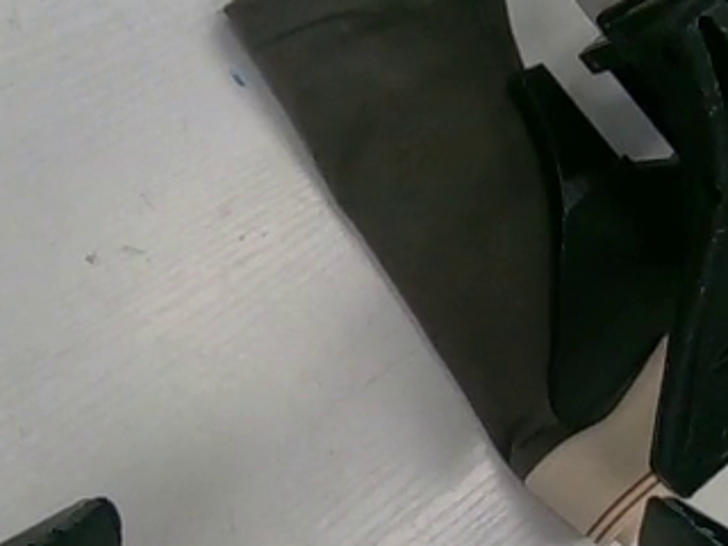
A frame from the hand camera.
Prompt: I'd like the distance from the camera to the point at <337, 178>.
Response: About 302 millimeters.

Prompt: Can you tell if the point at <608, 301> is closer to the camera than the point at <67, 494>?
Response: Nope.

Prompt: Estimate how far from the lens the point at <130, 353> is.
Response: About 277 millimeters.

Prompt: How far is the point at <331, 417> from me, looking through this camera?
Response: About 291 millimeters.

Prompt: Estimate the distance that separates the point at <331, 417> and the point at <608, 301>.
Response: About 107 millimeters.

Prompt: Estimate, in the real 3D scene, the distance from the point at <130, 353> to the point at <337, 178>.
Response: About 88 millimeters.

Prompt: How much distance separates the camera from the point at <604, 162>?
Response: About 319 millimeters.

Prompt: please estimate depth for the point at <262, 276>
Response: About 295 millimeters.

